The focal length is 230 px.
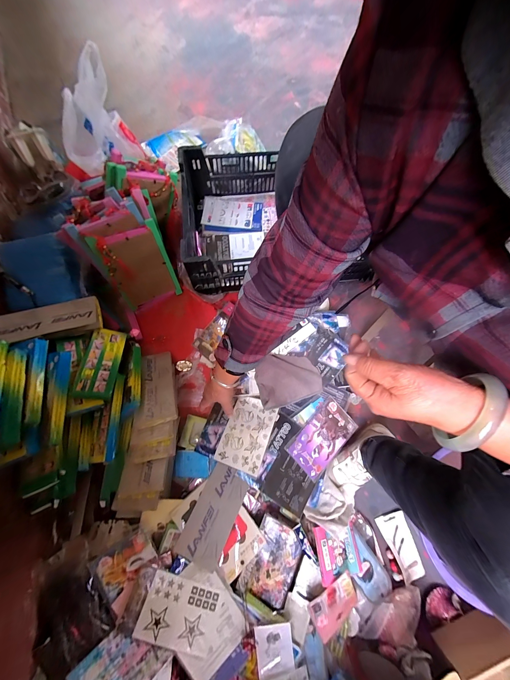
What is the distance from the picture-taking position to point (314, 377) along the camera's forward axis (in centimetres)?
58.3

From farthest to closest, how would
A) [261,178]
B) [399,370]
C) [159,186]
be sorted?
[261,178], [159,186], [399,370]

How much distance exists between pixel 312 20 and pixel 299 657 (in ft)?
8.415

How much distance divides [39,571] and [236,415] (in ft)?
1.474

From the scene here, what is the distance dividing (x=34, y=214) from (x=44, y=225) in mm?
40

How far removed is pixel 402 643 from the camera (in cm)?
45.1

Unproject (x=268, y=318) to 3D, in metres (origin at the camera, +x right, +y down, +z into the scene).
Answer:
(0.019, -0.030, 0.331)

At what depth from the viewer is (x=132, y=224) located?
1.829ft

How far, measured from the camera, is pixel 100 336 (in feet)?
1.862

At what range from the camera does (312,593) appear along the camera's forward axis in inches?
17.93

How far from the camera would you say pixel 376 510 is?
0.568 metres

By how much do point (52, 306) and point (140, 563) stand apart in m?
0.592

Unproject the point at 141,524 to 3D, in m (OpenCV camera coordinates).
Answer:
(-0.229, 0.373, 0.473)

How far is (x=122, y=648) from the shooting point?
1.308 feet

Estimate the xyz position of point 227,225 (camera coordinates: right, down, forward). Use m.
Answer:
(-0.091, -0.379, 0.775)

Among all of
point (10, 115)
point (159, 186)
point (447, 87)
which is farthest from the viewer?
point (10, 115)

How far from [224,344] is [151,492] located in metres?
0.354

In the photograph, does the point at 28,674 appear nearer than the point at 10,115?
Yes

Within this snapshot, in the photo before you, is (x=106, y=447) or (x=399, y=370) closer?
(x=399, y=370)

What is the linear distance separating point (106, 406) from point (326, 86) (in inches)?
62.41

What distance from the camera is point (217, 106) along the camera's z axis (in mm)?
1084

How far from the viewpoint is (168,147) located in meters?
0.956

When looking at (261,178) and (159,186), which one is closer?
(159,186)
